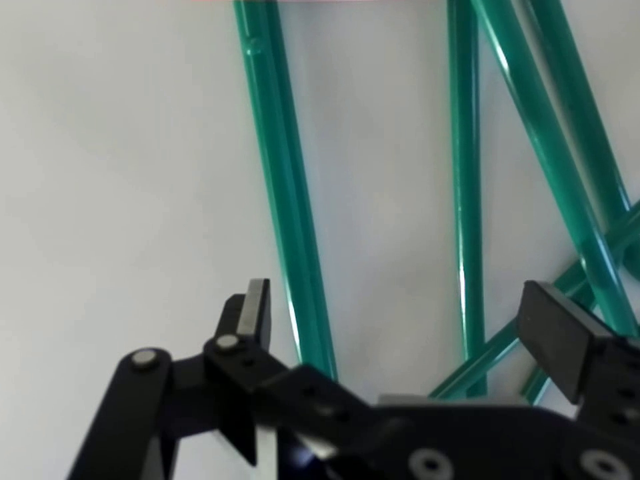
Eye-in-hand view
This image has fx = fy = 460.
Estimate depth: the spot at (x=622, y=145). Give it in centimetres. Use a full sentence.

The spot at (x=622, y=145) has a depth from the camera of 16.1 cm.

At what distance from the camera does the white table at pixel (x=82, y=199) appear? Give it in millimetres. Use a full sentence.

From the lens, the white table at pixel (x=82, y=199) is about 169 mm away.

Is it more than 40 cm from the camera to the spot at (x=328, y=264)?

Nope

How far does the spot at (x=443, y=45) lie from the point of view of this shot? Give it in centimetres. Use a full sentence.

The camera is separated from the spot at (x=443, y=45) by 14.8 cm.

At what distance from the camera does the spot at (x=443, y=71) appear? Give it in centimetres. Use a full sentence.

Seen from the camera, the spot at (x=443, y=71) lies at a depth of 15.2 cm.

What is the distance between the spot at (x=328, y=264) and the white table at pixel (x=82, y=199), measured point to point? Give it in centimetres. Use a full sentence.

Taking depth into account, the spot at (x=328, y=264) and the white table at pixel (x=82, y=199) are 9.7 cm apart.

